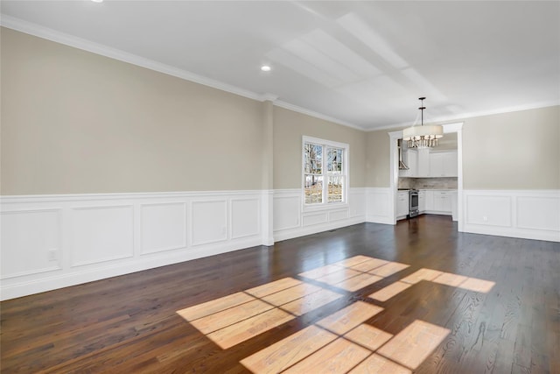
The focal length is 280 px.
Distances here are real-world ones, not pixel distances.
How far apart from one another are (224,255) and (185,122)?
2.08 meters

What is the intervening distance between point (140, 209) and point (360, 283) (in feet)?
9.31

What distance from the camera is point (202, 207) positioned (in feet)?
13.9

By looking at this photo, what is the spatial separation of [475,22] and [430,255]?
3148 mm

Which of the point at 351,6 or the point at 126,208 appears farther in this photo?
the point at 126,208

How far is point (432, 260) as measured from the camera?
4055mm

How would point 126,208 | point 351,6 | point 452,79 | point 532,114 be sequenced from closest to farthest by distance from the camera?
point 351,6 < point 126,208 < point 452,79 < point 532,114

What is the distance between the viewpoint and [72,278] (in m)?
3.06

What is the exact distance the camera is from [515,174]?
5.75 m

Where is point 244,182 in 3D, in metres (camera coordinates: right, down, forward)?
(-0.61, -0.08, 4.84)

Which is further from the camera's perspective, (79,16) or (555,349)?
(79,16)

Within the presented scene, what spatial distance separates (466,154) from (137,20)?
6.69m

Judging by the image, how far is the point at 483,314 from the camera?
7.87 ft

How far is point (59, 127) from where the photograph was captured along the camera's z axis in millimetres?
2994

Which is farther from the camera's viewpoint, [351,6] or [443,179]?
[443,179]

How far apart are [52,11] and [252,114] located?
2.88m

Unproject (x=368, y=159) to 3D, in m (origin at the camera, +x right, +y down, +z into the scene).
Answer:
(2.55, -0.78, 8.02)

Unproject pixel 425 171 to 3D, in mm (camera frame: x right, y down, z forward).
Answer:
(5124, -554, 9844)

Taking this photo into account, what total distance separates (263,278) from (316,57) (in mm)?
2764

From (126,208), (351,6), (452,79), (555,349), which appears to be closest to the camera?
(555,349)

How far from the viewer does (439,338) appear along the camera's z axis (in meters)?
2.04

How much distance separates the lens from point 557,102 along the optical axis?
5.30 meters

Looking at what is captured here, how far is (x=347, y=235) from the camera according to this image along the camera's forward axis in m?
6.02
